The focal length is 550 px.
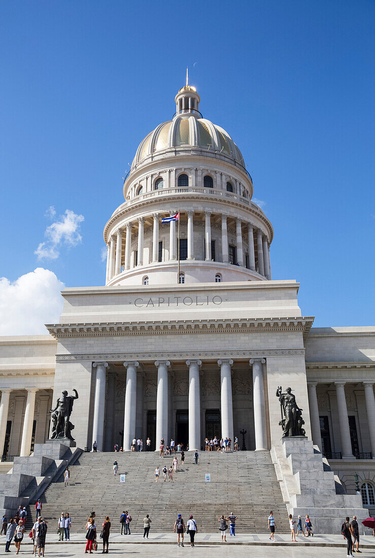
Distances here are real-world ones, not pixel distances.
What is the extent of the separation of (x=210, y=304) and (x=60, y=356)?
13169 millimetres

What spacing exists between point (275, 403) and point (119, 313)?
15.0m

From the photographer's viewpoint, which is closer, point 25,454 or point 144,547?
point 144,547

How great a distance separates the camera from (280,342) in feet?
144

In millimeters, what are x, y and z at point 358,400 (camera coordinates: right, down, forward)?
(14770, 10528, 47500)

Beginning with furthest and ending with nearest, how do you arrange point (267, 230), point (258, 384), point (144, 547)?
point (267, 230)
point (258, 384)
point (144, 547)

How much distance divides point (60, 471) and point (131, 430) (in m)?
8.82

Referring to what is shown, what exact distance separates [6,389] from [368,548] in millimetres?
35000

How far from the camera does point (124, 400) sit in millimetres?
46844

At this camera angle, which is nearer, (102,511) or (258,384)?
(102,511)

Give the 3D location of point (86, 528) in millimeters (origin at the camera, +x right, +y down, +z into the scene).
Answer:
(-4749, 11694, 25656)

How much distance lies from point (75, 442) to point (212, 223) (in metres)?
31.5

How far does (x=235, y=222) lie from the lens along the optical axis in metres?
63.1

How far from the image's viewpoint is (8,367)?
48438mm

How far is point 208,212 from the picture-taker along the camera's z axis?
6056cm

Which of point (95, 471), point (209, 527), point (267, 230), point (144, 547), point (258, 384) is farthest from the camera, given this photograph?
point (267, 230)

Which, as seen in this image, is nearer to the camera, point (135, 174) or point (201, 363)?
point (201, 363)

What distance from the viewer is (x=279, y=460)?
33.5 m

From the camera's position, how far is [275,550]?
20844 mm

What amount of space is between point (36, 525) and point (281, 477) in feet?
52.2

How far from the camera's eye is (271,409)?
138 ft

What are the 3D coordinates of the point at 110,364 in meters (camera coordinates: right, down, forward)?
(-6.33, 7.06, 45.00)

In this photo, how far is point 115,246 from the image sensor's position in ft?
218
